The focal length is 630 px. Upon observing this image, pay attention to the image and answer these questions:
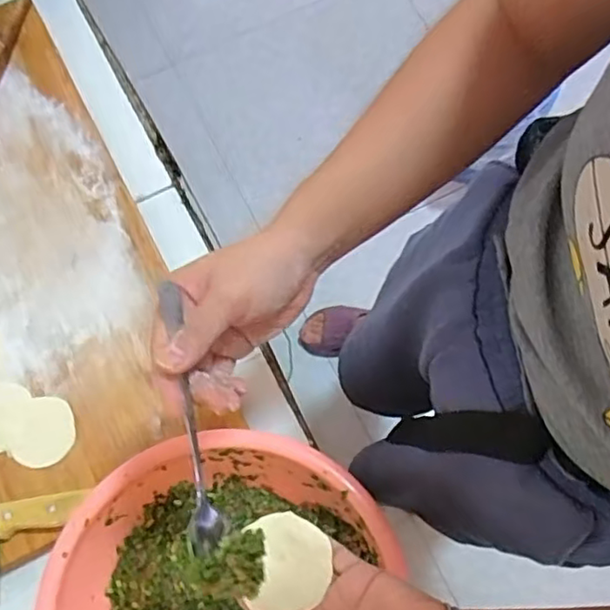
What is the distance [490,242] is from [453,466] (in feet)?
0.562

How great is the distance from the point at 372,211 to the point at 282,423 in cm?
28.4

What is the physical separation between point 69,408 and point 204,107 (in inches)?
44.17

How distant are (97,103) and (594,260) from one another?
2.112 ft

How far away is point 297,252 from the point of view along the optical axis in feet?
1.273

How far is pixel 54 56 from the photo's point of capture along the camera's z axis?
768 mm

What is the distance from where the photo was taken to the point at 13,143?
0.712 metres

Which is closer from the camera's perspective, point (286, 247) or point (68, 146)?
point (286, 247)

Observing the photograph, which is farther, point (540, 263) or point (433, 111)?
point (433, 111)

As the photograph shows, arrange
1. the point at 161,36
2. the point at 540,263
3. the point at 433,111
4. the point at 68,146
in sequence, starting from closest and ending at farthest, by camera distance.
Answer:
the point at 540,263, the point at 433,111, the point at 68,146, the point at 161,36

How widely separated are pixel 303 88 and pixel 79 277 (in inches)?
44.33

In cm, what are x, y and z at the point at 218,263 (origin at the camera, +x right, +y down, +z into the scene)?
(-4.8, -2.1, 37.7)

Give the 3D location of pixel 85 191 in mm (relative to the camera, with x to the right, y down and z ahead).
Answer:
(-224, -112, 690)

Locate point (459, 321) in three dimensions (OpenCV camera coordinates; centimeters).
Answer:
(11.3, 1.5, 44.9)

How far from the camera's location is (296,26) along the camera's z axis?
64.74 inches

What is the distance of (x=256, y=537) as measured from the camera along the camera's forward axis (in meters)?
0.353

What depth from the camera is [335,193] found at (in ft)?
1.299

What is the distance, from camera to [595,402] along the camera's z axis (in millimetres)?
321

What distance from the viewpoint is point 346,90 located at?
5.441 feet

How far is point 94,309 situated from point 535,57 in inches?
17.91

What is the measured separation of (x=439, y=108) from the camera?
0.398 metres

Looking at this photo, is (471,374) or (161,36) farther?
(161,36)

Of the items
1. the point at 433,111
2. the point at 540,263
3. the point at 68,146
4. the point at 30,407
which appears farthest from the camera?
the point at 68,146
